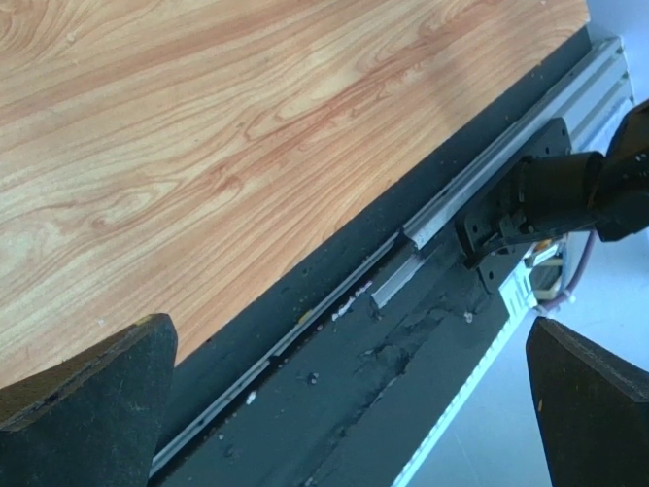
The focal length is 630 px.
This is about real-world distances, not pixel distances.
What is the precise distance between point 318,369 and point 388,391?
6.2cm

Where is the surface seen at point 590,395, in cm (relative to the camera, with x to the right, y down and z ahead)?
(4.6, 2.6, 10.7)

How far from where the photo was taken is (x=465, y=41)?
1.566 ft

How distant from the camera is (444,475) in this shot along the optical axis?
0.43 meters

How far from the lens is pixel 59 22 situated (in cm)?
26.3

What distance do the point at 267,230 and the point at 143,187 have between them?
7.3cm

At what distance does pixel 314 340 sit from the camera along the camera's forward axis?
35.4cm

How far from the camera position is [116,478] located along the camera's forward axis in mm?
114

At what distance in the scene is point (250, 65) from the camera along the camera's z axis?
0.33 m

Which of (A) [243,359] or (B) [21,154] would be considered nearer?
(B) [21,154]

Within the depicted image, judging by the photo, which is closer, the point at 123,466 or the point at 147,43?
the point at 123,466

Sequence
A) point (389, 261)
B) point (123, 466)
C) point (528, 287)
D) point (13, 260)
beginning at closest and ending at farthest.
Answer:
point (123, 466) < point (13, 260) < point (389, 261) < point (528, 287)

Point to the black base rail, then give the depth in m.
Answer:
[380, 334], 0.392 m

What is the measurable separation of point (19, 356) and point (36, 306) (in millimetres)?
20

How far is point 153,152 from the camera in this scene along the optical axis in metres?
0.29

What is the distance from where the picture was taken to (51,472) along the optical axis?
0.299ft

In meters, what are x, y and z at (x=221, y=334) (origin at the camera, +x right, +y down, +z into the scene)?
(-0.052, 0.046, 0.321)

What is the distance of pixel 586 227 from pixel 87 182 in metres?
0.36
